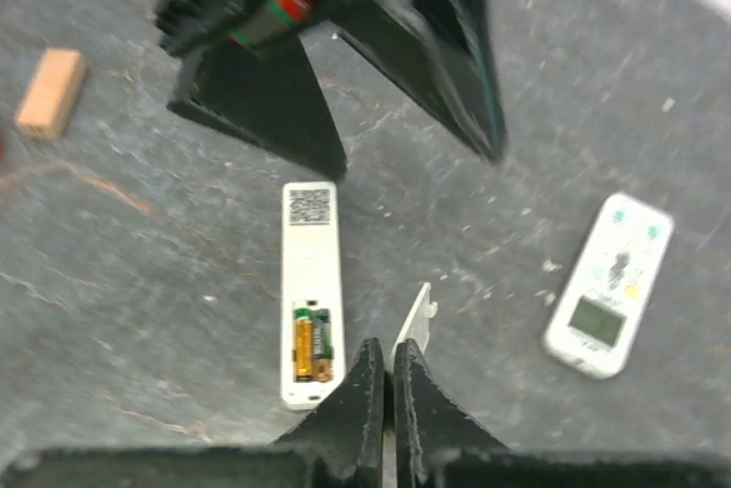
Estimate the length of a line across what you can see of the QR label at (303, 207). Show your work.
Real span ≈ 2.6 cm
Edges: (289, 207), (329, 207)
Apparent span = 329 - 289 = 40 px
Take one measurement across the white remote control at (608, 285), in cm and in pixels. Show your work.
Real span ≈ 4.8 cm
Edges: (574, 272), (646, 300)
Apparent span = √((646 - 574)² + (300 - 272)²) = 77 px
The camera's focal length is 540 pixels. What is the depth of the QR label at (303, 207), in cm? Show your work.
Distance from the camera = focal length × real span / apparent span = 540 × 2.6 / 40 = 35.1 cm
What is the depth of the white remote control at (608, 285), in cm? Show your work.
Distance from the camera = focal length × real span / apparent span = 540 × 4.8 / 77 = 33.7 cm
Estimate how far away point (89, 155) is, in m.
0.382
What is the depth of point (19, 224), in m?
0.353
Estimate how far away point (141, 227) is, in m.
0.360
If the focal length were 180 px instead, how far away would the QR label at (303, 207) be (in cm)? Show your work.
Distance from the camera = focal length × real span / apparent span = 180 × 2.6 / 40 = 11.7 cm
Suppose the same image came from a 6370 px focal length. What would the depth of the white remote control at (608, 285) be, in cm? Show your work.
Distance from the camera = focal length × real span / apparent span = 6370 × 4.8 / 77 = 397.1 cm
